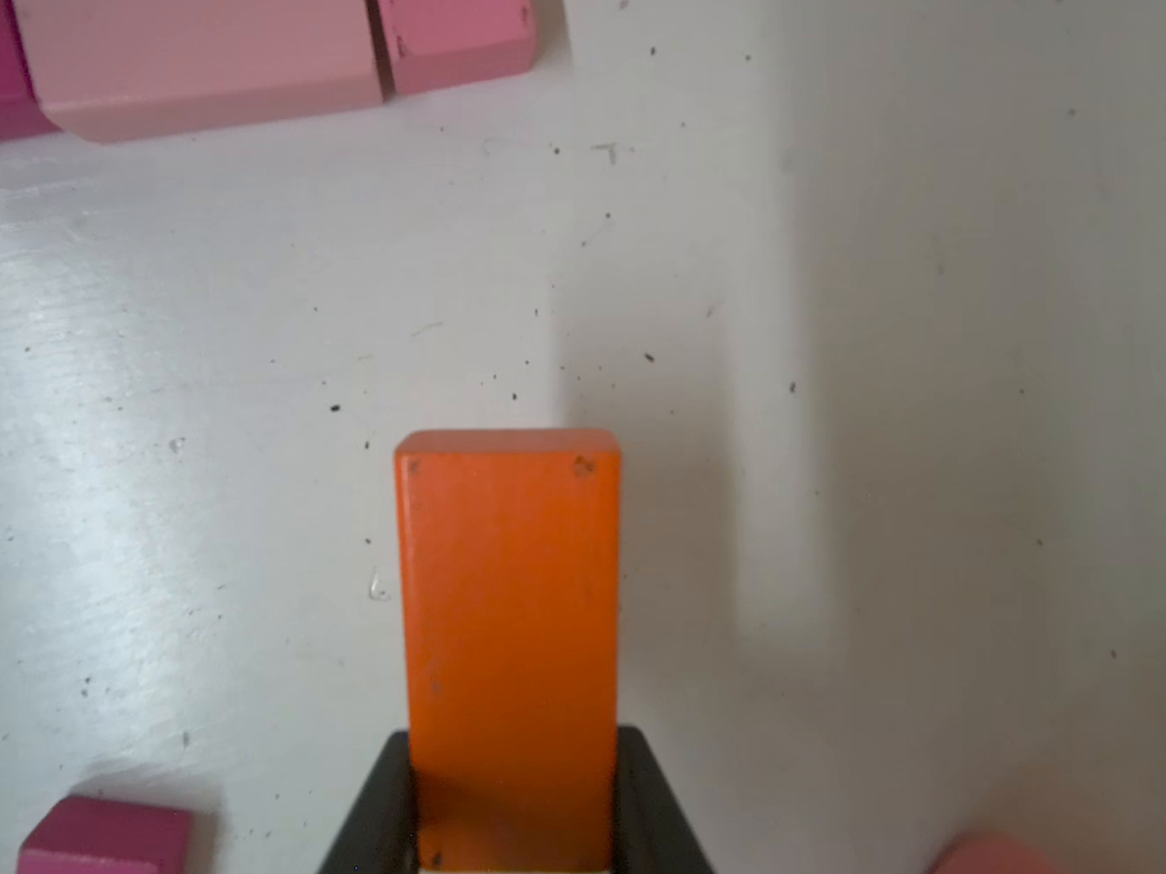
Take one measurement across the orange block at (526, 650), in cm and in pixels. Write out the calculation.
Real span ≈ 2.9 cm
Edges: (406, 650), (615, 650)
Span in pixels = 615 - 406 = 209 px
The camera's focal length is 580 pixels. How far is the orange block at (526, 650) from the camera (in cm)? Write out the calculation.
Depth = focal length × real span / span in pixels = 580 × 2.9 / 209 = 8.0 cm
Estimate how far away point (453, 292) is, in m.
0.132
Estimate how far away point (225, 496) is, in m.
0.130
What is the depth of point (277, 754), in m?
0.139
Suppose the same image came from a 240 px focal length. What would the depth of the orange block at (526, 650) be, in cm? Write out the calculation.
Depth = focal length × real span / span in pixels = 240 × 2.9 / 209 = 3.3 cm
